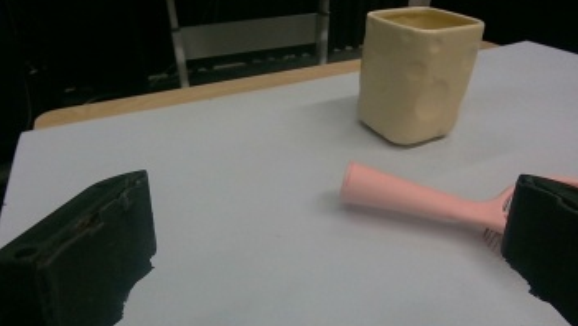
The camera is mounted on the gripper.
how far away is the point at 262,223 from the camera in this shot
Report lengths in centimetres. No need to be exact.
About 26 cm
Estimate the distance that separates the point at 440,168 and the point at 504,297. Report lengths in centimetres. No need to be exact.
About 13 cm
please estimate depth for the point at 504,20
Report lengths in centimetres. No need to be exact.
About 106 cm
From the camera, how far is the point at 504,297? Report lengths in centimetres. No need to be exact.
About 21 cm
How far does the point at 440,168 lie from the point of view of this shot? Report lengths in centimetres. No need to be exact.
About 32 cm
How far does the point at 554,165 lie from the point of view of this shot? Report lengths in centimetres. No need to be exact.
About 32 cm
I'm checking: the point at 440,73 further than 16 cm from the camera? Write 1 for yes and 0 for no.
1
